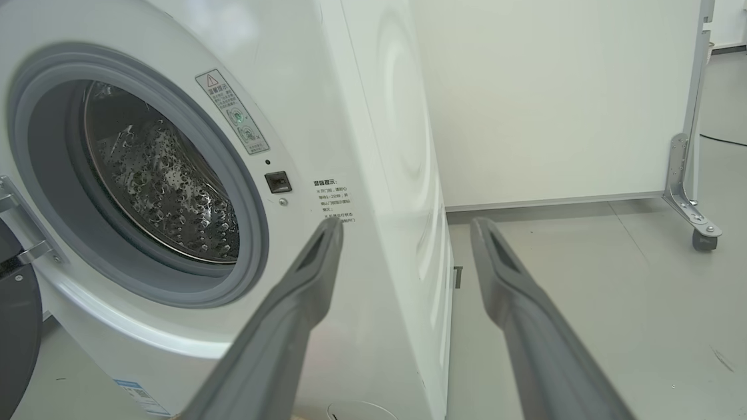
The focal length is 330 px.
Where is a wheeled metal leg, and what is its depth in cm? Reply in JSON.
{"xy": [706, 233], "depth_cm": 70.7}
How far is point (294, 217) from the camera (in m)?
0.340
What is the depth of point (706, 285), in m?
0.653
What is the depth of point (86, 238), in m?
0.442
